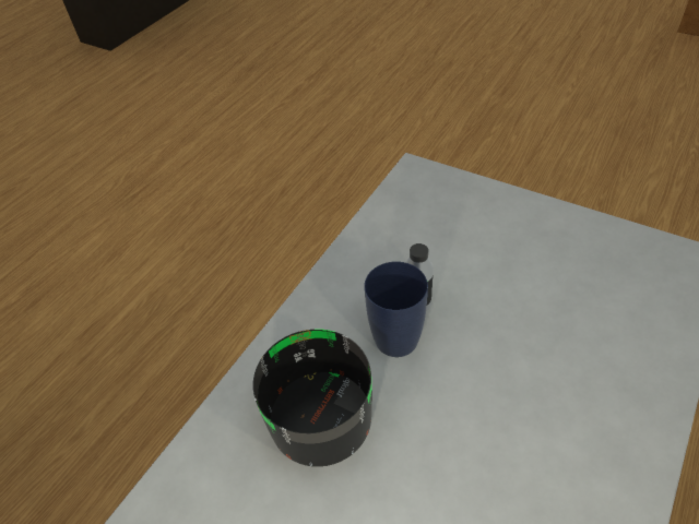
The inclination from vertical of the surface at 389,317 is 1 deg.
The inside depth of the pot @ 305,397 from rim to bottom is 11.3 cm.
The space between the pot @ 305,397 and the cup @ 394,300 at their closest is 5.5 cm.
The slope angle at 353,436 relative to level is 88 deg.
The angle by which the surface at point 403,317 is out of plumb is 1 deg.
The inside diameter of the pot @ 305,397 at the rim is 16.2 cm.
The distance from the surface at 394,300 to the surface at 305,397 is 21.4 cm.
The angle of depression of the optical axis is 48 deg.
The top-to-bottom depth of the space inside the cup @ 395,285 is 13.9 cm.
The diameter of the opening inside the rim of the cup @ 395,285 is 9.3 cm.
